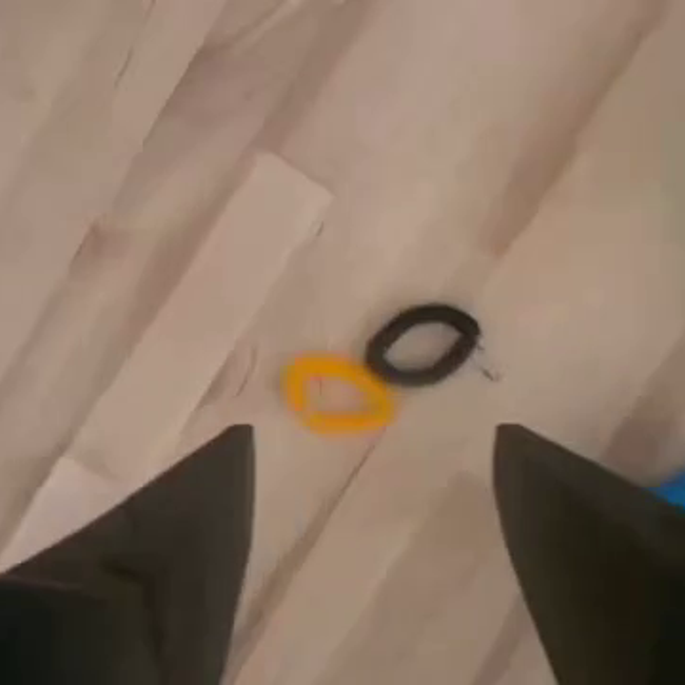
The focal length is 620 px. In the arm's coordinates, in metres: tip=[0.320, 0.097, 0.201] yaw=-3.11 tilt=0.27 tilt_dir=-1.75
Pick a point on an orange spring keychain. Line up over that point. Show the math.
Orange spring keychain: pixel (335, 392)
Spot straight below the gripper: (317, 341)
Error right in the picture ≈ 0.010 m
Error up in the picture ≈ -0.027 m
Picture right, in the arm's axes = (cos(yaw), sin(yaw)) = (cos(-3.11), sin(-3.11)) = (-1.000, -0.032)
Picture up, in the arm's axes = (-sin(yaw), cos(yaw)) = (0.032, -1.000)
Move = error right × picture right + error up × picture up = 0.010 × (-1.000, -0.032) + (-0.027) × (0.032, -1.000) = (-0.011, 0.027) m
Target = tip + move = (0.320, 0.097) + (-0.011, 0.027) = (0.309, 0.124) m
Distance to move = √((-0.011)² + 0.027²) = 0.029 m
Lined up before the move (within 0.02 m)? 0.029 ≥ 0.02, so no
